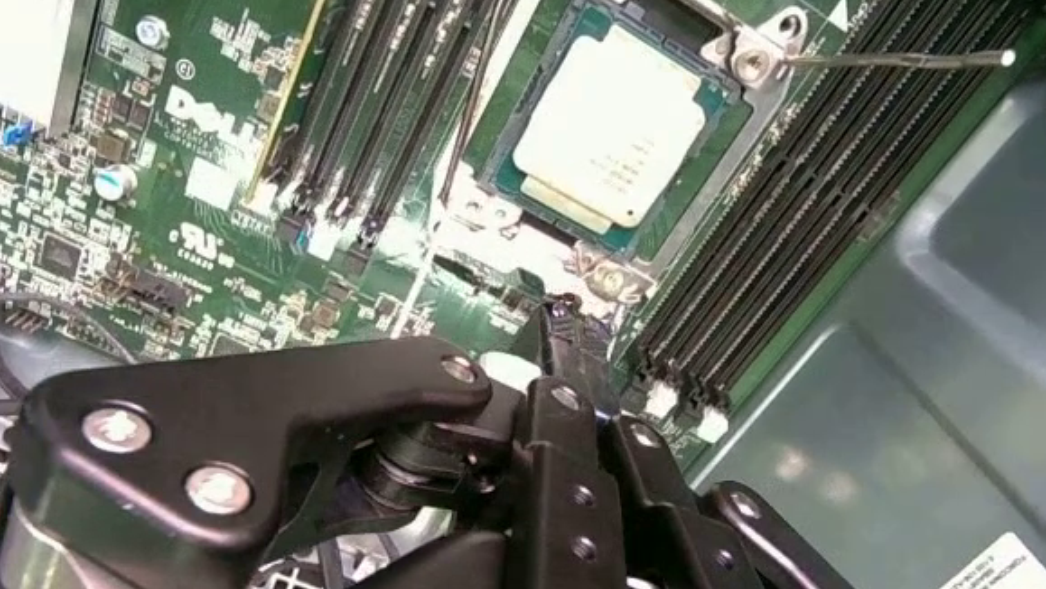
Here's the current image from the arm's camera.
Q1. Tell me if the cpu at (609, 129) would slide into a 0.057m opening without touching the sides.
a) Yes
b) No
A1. a

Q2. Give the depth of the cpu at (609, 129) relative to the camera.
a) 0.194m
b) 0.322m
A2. a

